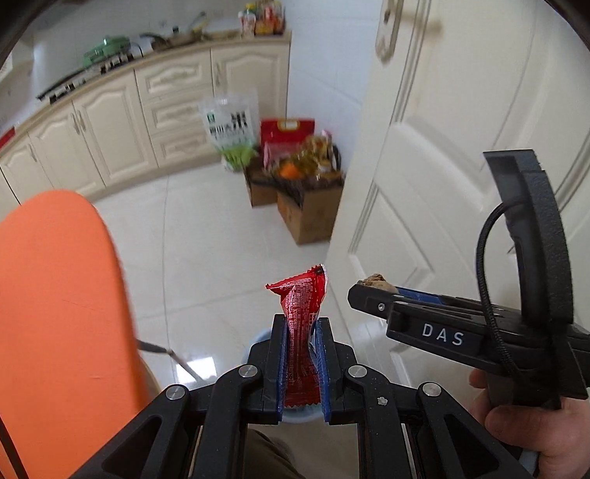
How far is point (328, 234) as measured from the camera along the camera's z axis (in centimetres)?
113.1

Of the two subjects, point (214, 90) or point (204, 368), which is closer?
point (204, 368)

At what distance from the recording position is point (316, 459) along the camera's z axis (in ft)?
1.789

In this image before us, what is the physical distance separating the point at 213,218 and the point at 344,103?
2.629 feet

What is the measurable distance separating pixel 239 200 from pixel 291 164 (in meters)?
0.415

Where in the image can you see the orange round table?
(53, 303)

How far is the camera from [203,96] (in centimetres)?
117.2

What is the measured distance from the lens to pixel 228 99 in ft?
3.862

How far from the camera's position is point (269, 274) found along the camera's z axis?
1002 mm

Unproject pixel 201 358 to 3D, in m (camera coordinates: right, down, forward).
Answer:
(-0.331, 0.408, 0.758)

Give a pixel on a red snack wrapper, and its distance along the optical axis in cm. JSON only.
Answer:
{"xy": [301, 330], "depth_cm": 11.1}

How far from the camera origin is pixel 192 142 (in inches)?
53.29

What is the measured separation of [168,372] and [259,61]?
5.047ft

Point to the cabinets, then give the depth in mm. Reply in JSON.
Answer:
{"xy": [139, 121], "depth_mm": 1104}

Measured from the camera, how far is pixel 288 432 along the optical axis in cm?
60.6

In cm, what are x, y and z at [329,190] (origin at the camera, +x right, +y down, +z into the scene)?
(13.3, -19.5, 96.0)

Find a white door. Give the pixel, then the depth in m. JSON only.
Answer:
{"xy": [474, 147], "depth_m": 0.295}

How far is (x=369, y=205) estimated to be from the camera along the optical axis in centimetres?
63.5

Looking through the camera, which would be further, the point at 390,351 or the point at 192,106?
the point at 192,106

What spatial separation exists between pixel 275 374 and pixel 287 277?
0.931m

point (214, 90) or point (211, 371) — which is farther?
point (214, 90)
